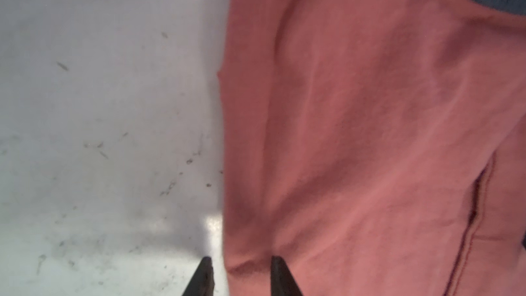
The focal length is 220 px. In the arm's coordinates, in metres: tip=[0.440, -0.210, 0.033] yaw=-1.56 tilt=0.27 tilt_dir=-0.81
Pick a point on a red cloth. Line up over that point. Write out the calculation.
Red cloth: pixel (392, 93)
Going straight down, the gripper lands at: (244, 259)
Gap right in the image ≈ 0.061 m
Gap up in the image ≈ 0.069 m
Image right, in the arm's axes = (cos(yaw), sin(yaw)) = (cos(-1.56), sin(-1.56)) = (0.011, -1.000)
Image up, in the arm's axes = (-sin(yaw), cos(yaw)) = (1.000, 0.011)
Move = gap right × image right + gap up × image up = 0.061 × (0.011, -1.000) + 0.069 × (1.000, 0.011) = (0.070, -0.060) m
Target = tip + move = (0.440, -0.210) + (0.070, -0.060) = (0.510, -0.270) m
Distance to move = √(0.070² + (-0.060)²) = 0.092 m
Lined up already (within 0.02 m)? 0.092 ≥ 0.02, so no
